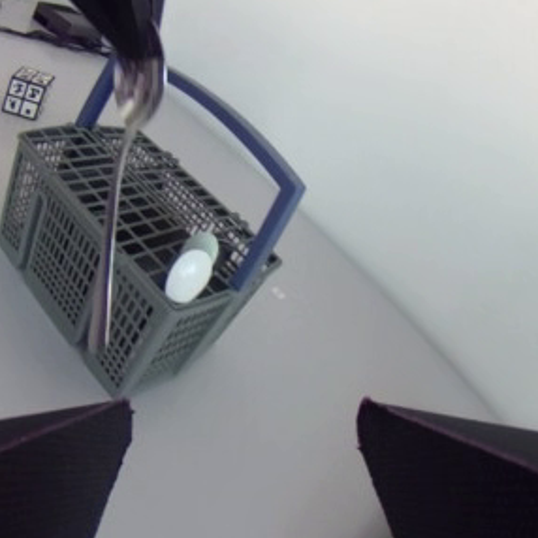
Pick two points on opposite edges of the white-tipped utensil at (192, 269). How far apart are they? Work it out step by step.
Physical size ≈ 5.0 cm
Endpoints: (177, 301), (211, 232)
Size in the image = √((211 − 177)² + (301 − 232)²) = 77 px
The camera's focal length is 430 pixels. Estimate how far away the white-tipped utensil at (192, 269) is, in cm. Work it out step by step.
Depth = focal length × physical size ÷ size in the image = 430 × 5.0 ÷ 77 = 27.9 cm
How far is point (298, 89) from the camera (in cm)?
77.0
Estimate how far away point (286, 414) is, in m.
0.423
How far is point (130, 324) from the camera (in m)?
0.284
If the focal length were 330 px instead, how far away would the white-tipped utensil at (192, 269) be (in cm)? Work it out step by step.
Depth = focal length × physical size ÷ size in the image = 330 × 5.0 ÷ 77 = 21.4 cm
